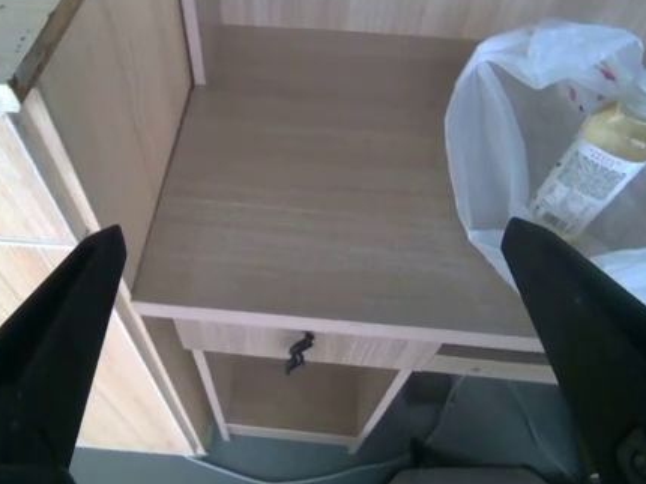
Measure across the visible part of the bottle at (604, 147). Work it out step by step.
True size: about 5.8 cm
Edges: (583, 127), (634, 175)
Apparent size = sqrt((634 - 583)^2 + (175 - 127)^2) = 70 px
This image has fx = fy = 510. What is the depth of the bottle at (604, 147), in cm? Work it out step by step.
Distance = focal length * true size / apparent size = 510 * 5.8 / 70 = 42.3 cm
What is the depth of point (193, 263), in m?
0.489
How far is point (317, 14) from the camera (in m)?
0.680
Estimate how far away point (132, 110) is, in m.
0.432
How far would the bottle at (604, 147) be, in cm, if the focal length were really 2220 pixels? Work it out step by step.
Distance = focal length * true size / apparent size = 2220 * 5.8 / 70 = 183.9 cm
